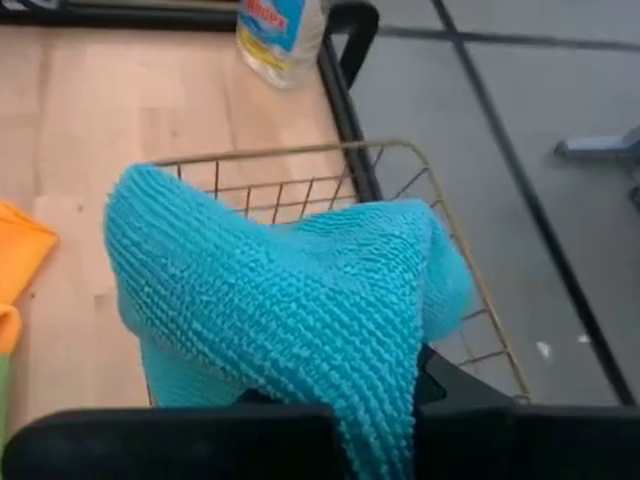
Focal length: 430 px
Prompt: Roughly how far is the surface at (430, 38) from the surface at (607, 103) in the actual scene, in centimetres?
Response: Best guess: 94.7 centimetres.

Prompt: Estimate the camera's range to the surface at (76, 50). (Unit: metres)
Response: Roughly 0.438 metres from the viewpoint.

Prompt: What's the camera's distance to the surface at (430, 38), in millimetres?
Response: 2030 millimetres.

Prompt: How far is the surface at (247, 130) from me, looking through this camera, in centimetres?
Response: Close to 44.9 centimetres.

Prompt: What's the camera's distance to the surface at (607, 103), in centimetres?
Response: I'd say 216.4 centimetres.

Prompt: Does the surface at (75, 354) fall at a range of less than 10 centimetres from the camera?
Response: No

